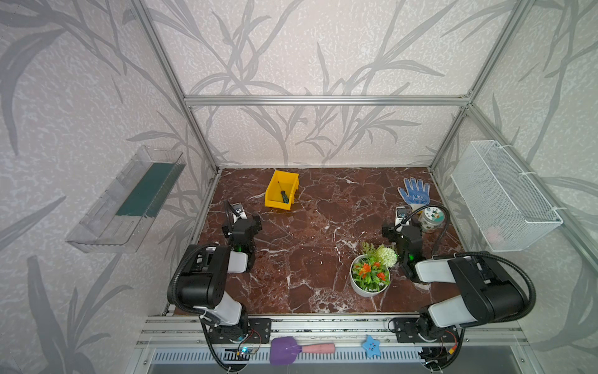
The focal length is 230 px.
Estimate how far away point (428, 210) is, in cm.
95.9
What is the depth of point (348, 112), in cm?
103.5
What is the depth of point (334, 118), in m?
1.063
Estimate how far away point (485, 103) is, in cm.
91.2
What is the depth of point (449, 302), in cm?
56.9
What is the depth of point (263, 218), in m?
1.035
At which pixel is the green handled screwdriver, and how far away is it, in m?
(285, 198), 1.069 m
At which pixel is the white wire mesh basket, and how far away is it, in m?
(513, 213), 0.638 m
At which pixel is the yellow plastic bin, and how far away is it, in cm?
(280, 181), 116.9 cm
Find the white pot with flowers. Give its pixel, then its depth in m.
(369, 271), 0.690 m
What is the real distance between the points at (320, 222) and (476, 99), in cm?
82.7
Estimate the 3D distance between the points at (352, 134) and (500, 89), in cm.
58.4
